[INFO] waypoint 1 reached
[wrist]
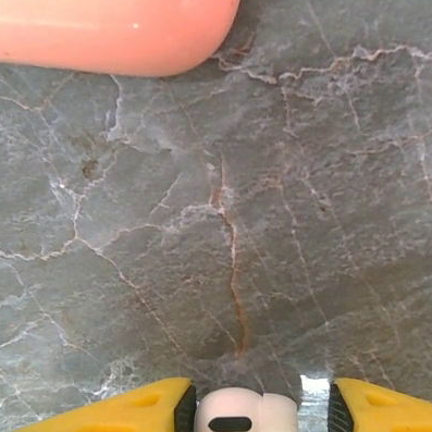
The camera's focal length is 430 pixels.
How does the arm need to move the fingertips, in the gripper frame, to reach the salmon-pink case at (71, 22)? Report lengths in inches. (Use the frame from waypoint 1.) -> Left: 1.1 in, up: 2.9 in, back: 0.1 in
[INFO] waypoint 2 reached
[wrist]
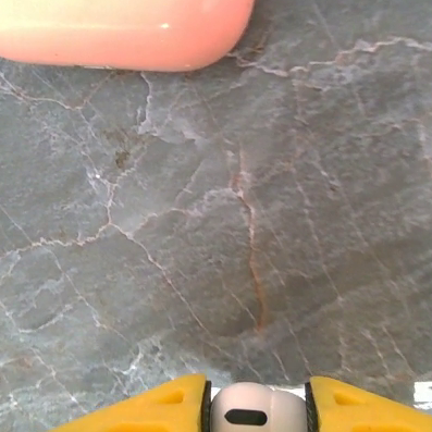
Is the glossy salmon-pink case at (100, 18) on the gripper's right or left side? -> Left
